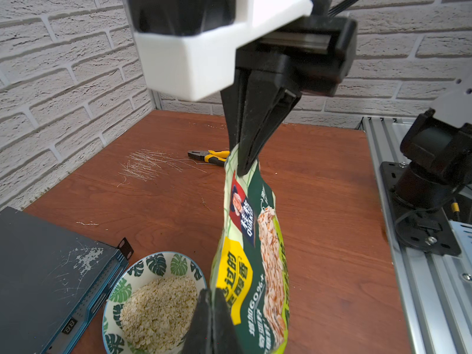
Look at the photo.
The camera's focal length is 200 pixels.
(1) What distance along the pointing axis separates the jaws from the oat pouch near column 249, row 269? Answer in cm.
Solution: 2.5 centimetres forward.
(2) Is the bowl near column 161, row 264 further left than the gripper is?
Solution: Yes.
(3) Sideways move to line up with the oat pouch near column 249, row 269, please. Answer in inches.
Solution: For the oat pouch near column 249, row 269: 0.9 inches right.
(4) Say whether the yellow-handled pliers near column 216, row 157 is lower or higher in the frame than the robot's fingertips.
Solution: In the frame, the yellow-handled pliers near column 216, row 157 appears higher than the robot's fingertips.
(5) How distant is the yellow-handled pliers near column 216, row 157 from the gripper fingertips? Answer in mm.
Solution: The gap is 414 millimetres.
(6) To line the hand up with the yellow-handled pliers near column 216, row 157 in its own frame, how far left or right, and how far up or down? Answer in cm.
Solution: Move 0.8 centimetres right and 8.4 centimetres down.
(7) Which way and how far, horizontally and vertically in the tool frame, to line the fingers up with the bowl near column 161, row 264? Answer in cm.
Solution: Shift 7.4 centimetres left and 14.0 centimetres down.
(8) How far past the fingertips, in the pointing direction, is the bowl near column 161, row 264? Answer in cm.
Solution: 14.3 centimetres along the approach axis.
